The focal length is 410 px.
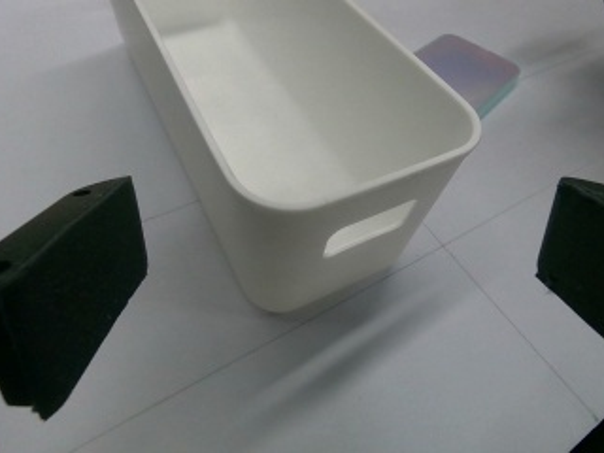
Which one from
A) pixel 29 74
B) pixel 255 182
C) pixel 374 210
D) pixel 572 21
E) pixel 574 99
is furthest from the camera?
pixel 572 21

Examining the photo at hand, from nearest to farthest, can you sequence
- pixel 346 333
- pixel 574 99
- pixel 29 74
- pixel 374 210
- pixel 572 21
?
pixel 374 210 → pixel 346 333 → pixel 29 74 → pixel 574 99 → pixel 572 21

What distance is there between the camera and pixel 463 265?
222 mm

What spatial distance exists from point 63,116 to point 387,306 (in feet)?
0.769

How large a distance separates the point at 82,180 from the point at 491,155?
10.20 inches

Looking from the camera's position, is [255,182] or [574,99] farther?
[574,99]

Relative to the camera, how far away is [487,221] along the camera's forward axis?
0.792 ft

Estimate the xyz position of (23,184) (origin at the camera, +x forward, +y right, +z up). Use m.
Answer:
(0.232, -0.156, 0.024)

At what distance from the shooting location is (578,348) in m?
0.199

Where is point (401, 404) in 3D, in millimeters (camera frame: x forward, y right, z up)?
(178, 44, -78)

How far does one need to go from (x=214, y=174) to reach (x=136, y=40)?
0.418ft

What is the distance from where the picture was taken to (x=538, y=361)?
7.63 inches

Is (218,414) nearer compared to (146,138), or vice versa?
(218,414)

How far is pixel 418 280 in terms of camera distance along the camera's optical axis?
0.705ft

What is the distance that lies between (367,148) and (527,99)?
0.592 ft

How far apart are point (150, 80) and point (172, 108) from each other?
0.198 feet

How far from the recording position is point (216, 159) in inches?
4.96

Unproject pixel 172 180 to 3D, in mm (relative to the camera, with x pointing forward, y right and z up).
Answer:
(242, -76, 27)

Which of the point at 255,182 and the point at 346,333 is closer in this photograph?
the point at 346,333

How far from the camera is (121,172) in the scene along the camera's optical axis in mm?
242

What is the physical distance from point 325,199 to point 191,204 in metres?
0.133

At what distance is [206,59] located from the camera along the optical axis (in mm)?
309

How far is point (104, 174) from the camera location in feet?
0.787
